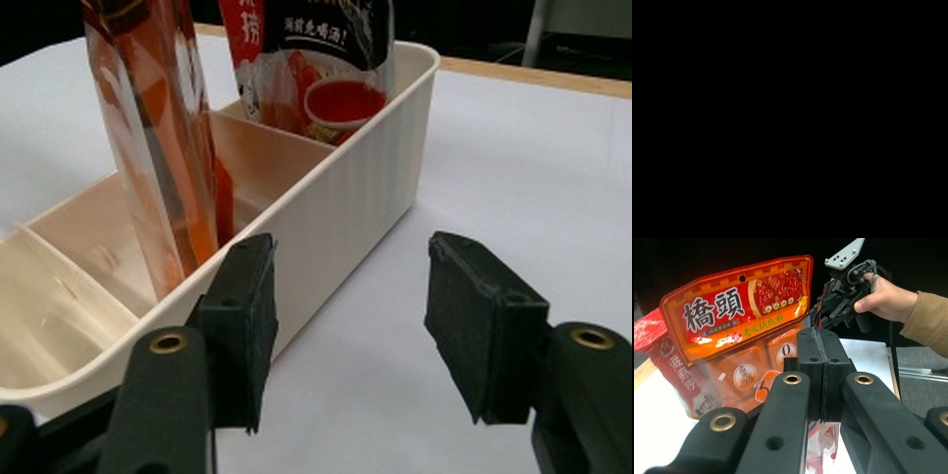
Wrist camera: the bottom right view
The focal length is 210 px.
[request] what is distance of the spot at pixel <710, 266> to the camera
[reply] roughly 122.8 cm
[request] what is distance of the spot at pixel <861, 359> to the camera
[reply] roughly 46.9 cm
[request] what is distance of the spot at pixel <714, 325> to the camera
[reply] roughly 24.6 cm
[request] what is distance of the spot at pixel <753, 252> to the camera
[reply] roughly 110.3 cm
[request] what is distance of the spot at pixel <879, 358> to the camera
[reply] roughly 46.9 cm
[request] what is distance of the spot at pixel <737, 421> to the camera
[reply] roughly 6.1 cm
